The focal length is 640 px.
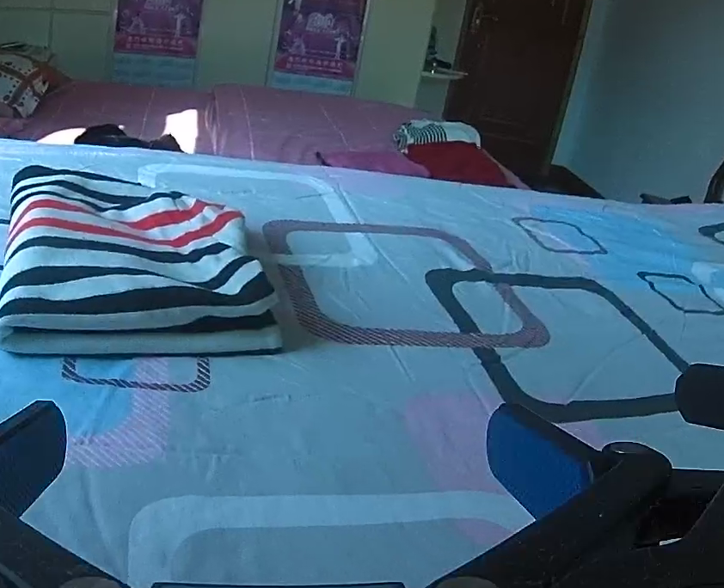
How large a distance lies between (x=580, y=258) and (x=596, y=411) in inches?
13.39

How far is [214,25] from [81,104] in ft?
3.187

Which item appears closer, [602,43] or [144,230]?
[144,230]

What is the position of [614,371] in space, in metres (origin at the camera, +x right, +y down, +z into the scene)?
(0.256, 0.080, 0.617)

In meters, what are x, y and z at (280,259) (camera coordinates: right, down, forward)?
(-0.085, -0.036, 0.674)

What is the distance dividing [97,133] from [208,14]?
1.392 m

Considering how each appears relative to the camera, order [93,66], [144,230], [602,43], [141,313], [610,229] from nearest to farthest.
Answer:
[141,313], [144,230], [610,229], [93,66], [602,43]

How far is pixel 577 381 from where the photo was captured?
584mm

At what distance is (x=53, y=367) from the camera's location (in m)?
0.445

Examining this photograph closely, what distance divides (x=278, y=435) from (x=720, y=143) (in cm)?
304.5

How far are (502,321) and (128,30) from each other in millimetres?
2562

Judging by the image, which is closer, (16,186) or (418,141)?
(16,186)

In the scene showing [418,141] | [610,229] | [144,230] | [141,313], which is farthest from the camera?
[418,141]

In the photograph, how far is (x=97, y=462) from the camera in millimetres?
378

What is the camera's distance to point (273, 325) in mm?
533

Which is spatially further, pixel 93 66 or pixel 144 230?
pixel 93 66

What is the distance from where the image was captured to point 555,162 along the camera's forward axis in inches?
160.20

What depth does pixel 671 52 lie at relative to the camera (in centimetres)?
301.8

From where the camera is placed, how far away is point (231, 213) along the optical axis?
614mm

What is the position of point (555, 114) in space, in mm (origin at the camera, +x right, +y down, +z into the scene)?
(1257, -1113, 3885)

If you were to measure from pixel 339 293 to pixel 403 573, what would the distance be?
0.325 metres

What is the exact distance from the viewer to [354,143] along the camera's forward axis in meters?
1.926

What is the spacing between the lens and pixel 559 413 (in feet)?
1.745
